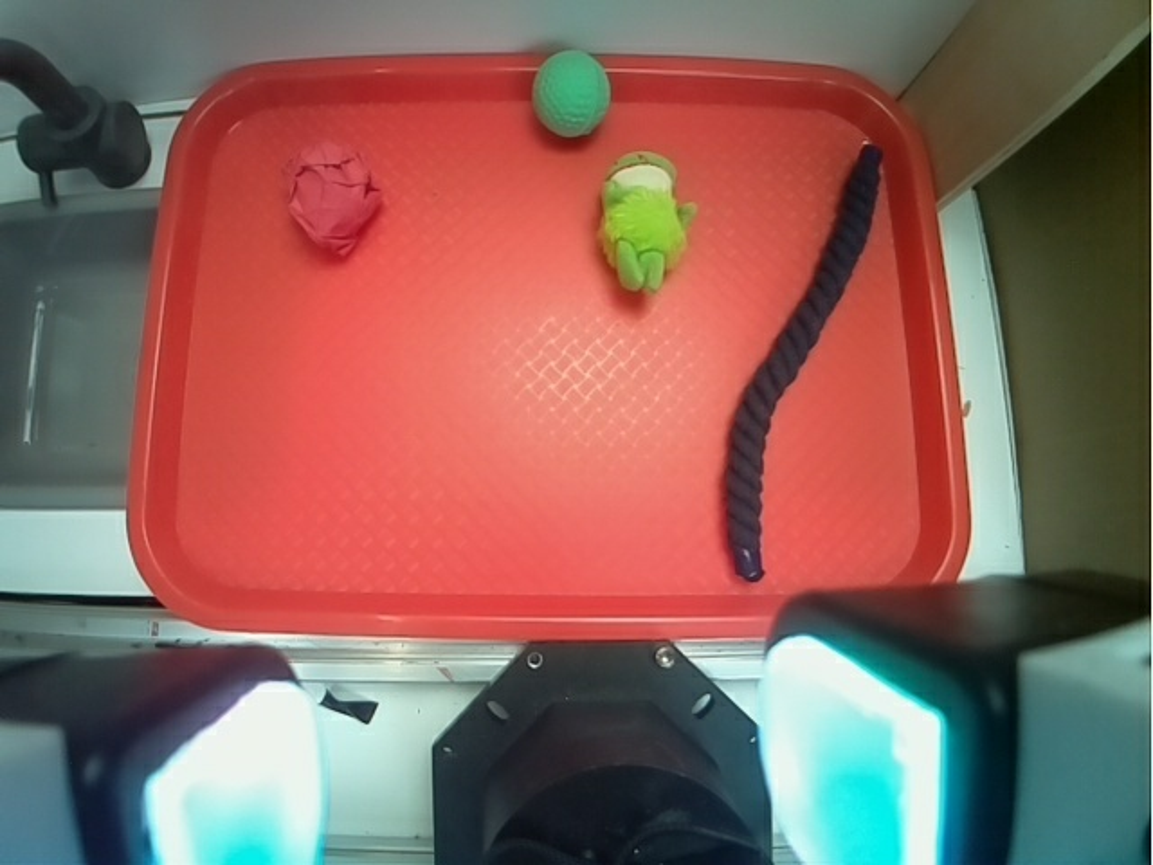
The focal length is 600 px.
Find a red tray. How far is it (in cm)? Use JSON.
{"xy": [453, 467], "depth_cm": 27.2}
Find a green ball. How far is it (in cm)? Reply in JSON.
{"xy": [571, 92], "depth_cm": 26.3}
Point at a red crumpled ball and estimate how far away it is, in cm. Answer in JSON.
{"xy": [332, 193], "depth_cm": 26.0}
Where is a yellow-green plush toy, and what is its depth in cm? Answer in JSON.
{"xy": [644, 220], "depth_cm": 25.6}
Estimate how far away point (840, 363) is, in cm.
27.9
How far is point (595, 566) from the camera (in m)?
0.27
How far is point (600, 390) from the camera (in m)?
0.28
